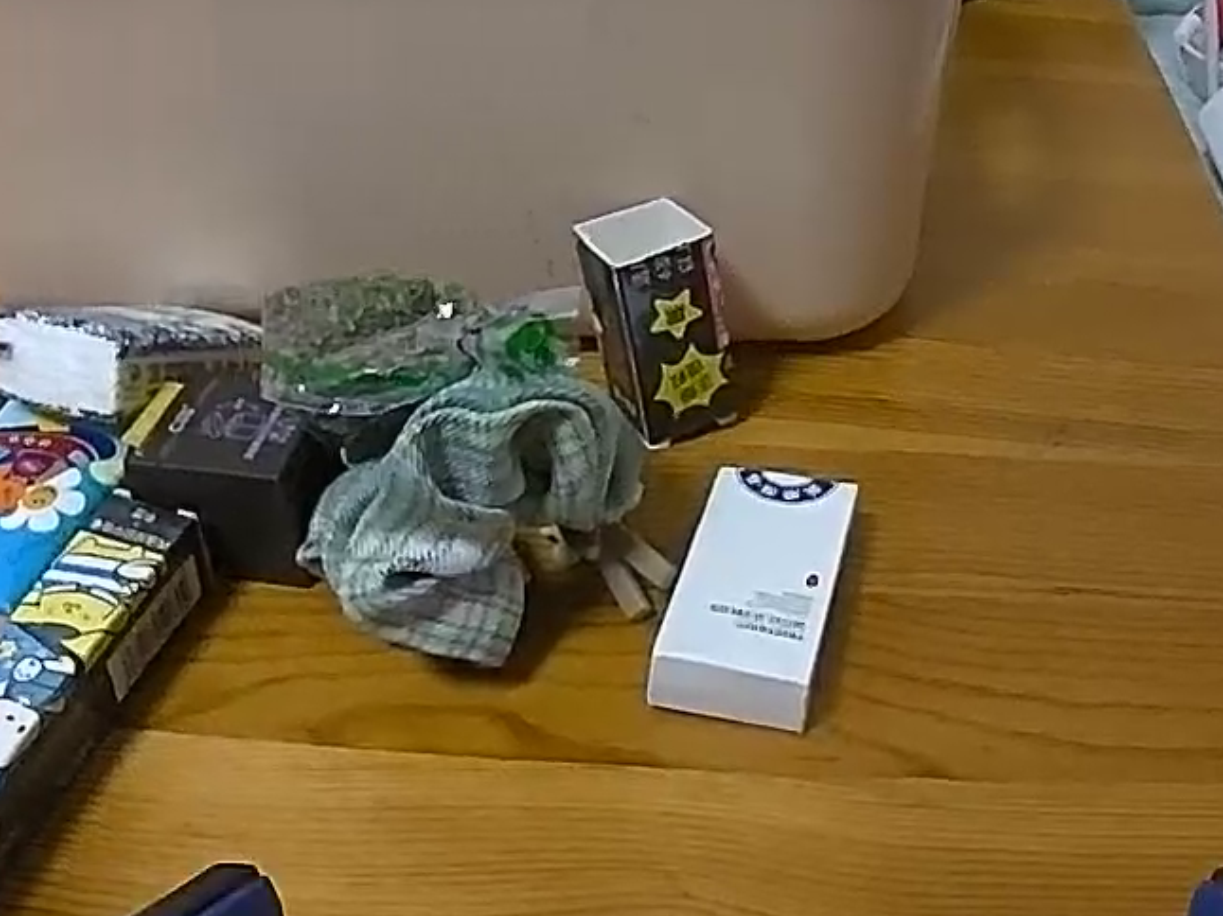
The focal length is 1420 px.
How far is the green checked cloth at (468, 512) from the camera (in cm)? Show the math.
True size ≈ 6.0 cm
Endpoints: (369, 630), (579, 381)
Size in pixels = √((579 - 369)² + (630 - 381)²) = 326 px
Depth = focal length × true size / size in pixels = 1420 × 6.0 / 326 = 26.1 cm
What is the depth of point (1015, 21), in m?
0.547
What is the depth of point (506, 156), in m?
0.317
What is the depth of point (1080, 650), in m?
0.293
